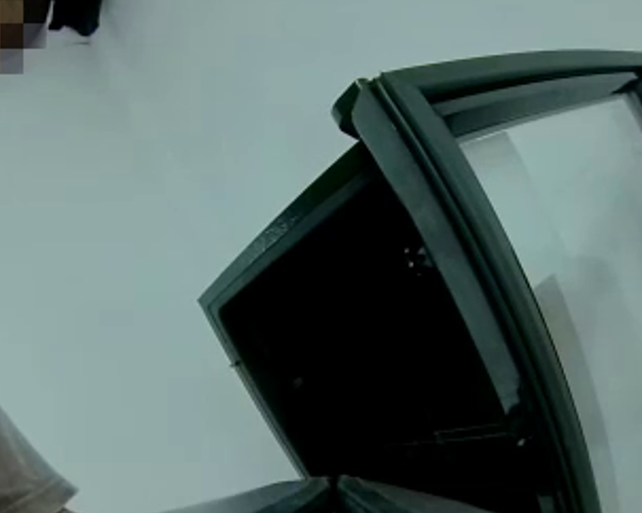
the spot at pixel <462, 121> to the spot at pixel <155, 255> straight line (m): 1.068
the spot at pixel <462, 121> vs the spot at pixel <155, 255> farther: spot at pixel <155, 255>
d(the spot at pixel <136, 433>, the spot at pixel <85, 230>) (m): 0.655
the spot at pixel <136, 433> camera depth (m): 0.751
dist the spot at pixel <206, 34> to the spot at pixel <234, 234> (m): 0.633
the spot at pixel <85, 230> depth value (m): 0.930
the spot at pixel <234, 234> distance from lens (m): 0.976
measured depth of the spot at pixel <81, 162> (m): 1.019
